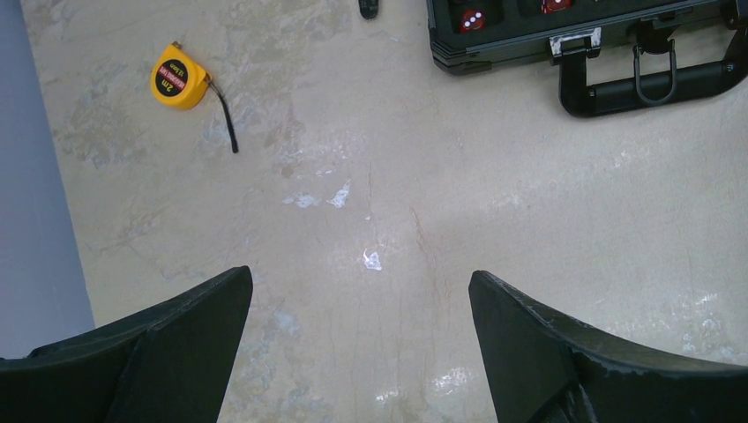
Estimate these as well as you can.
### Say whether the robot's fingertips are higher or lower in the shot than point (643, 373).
Higher

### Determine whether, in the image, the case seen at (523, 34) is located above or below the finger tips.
Above

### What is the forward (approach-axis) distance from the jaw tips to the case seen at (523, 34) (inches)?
8.4

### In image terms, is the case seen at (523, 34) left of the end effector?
Nope

